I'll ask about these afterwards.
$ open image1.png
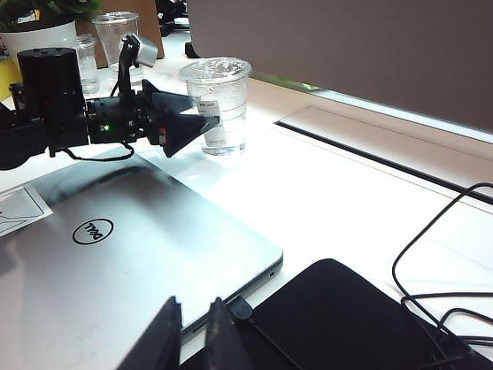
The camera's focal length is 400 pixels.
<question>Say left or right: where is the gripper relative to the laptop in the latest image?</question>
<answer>right</answer>
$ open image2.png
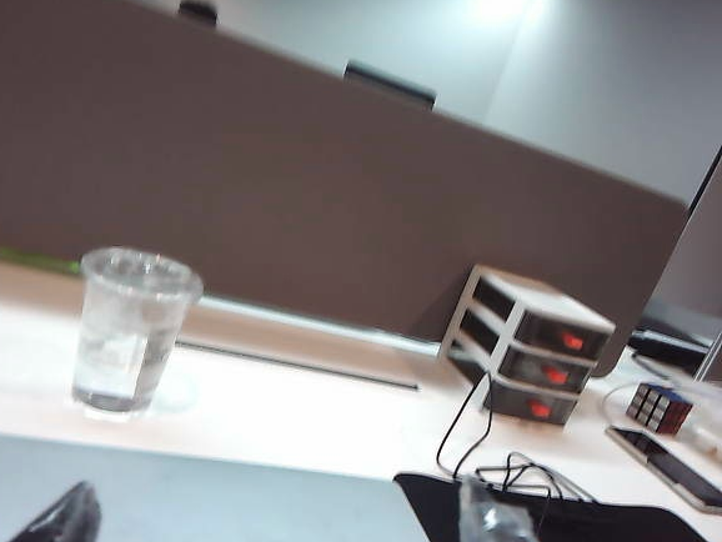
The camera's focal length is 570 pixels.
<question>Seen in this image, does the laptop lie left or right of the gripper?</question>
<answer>left</answer>
